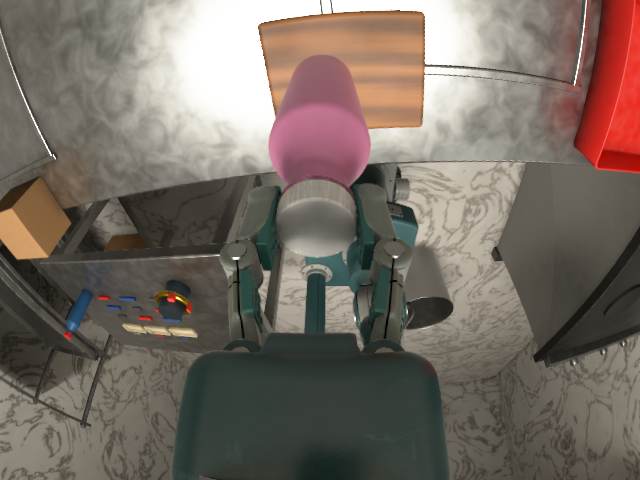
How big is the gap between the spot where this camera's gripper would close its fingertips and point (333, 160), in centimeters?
2.6

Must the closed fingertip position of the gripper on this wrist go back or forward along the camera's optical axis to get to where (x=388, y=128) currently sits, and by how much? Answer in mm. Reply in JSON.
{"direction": "forward", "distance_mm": 379}

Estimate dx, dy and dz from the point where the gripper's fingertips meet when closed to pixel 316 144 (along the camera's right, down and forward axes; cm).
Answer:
(0.0, -3.2, 0.7)

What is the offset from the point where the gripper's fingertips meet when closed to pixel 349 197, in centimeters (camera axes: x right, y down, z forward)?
(1.2, -0.6, -0.8)

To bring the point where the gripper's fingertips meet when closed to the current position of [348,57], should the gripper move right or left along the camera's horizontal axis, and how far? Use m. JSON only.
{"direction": "right", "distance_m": 0.044}

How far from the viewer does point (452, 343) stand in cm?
311.0

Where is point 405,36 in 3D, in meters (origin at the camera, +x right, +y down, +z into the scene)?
(0.126, -0.300, 0.357)

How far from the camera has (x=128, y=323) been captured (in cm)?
113.5

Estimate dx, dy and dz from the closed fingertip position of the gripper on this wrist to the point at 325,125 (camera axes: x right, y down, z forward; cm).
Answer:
(0.4, -4.3, 1.1)

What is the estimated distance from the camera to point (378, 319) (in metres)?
0.081

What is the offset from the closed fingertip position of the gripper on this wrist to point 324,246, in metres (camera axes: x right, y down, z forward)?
(0.003, 0.013, -0.002)

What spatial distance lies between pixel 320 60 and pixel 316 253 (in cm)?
17.2

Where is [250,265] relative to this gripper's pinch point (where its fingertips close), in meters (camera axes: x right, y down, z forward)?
(-0.021, 0.018, -0.025)

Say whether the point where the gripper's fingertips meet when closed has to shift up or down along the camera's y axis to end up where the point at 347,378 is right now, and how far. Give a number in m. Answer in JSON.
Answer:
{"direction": "down", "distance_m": 0.037}

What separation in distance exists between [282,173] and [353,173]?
0.034m

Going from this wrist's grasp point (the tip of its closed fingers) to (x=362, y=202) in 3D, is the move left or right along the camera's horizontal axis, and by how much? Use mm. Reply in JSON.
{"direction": "right", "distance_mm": 17}

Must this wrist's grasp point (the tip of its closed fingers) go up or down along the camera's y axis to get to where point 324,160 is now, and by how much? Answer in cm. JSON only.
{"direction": "up", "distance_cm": 2.4}

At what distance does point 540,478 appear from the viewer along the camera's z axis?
7.459ft

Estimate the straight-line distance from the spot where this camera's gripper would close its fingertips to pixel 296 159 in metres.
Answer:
0.029

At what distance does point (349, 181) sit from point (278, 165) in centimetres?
3.6
